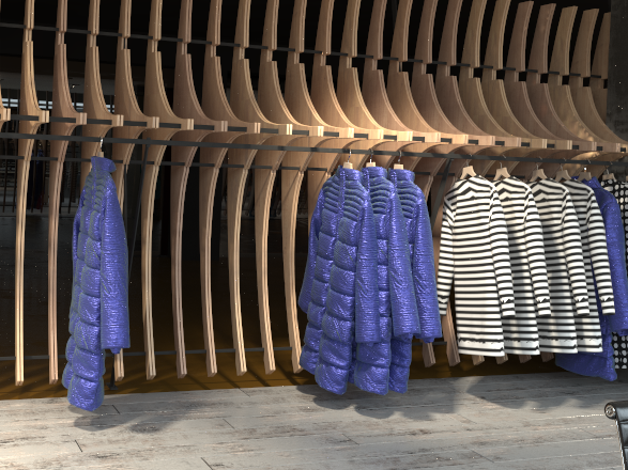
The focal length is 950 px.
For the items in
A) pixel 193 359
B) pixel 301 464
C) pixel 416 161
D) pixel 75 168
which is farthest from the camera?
pixel 75 168

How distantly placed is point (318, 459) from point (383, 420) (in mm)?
811

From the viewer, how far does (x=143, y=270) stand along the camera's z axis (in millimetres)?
5586

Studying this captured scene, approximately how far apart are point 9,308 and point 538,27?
4.89 metres

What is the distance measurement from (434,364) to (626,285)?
1535 millimetres

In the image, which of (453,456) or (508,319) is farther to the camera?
(508,319)

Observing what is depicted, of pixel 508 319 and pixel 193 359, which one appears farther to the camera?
pixel 193 359

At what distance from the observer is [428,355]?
6.18m

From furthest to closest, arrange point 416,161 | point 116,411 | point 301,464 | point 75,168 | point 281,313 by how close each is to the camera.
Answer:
point 75,168 > point 281,313 > point 416,161 > point 116,411 > point 301,464

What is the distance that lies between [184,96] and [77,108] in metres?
6.90

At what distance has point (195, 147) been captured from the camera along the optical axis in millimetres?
5365

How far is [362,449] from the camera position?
182 inches

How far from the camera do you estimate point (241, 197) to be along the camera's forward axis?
574 centimetres

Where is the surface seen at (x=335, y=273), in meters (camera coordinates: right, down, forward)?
(0.12, 0.21, 5.26)

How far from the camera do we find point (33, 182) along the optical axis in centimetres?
1184

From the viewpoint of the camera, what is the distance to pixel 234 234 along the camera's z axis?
5.77m

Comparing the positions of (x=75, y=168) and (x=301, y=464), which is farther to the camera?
(x=75, y=168)

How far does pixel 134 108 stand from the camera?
5.11 meters

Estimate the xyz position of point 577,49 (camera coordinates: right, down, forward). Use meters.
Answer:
(1.88, -1.33, 6.79)

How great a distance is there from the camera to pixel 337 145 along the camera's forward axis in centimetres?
573

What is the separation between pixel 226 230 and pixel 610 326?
25.6 feet

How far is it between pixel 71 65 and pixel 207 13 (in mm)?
2702

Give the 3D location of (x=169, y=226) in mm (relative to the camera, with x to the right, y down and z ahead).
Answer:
(-1924, -107, 12572)
